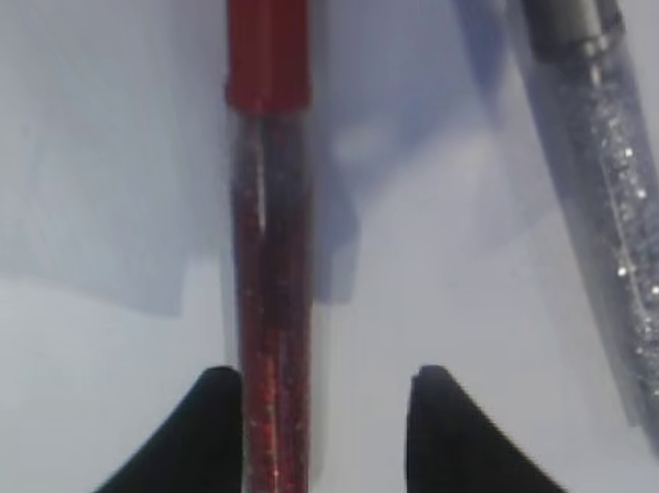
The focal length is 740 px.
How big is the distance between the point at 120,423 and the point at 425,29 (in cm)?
10.1

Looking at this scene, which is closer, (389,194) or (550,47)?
(550,47)

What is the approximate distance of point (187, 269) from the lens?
141 mm

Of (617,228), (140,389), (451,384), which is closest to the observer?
(451,384)

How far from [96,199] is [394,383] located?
7.2 centimetres

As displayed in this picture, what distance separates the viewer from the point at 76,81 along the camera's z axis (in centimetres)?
12.1

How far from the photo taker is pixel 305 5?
0.110 metres

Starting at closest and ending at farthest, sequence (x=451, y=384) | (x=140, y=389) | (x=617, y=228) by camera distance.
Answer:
(x=451, y=384) < (x=617, y=228) < (x=140, y=389)

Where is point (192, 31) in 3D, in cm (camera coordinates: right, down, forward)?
(-2.2, -3.5, 11.9)

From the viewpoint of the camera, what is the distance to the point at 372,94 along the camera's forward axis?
0.127 m

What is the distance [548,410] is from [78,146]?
11.4 cm

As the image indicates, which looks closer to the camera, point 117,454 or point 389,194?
point 389,194

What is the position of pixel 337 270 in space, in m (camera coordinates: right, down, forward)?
(0.002, 0.005, 0.144)

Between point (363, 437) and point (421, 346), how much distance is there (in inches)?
1.07

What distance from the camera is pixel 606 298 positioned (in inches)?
5.71

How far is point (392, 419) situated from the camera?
0.543 ft

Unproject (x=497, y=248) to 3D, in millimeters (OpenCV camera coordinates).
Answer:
(32, 0, 145)

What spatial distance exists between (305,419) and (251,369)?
0.058ft

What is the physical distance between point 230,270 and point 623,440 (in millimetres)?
100

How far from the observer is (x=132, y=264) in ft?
0.457

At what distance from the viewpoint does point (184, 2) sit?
116 mm

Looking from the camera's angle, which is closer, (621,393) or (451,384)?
(451,384)

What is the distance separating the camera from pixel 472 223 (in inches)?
5.58
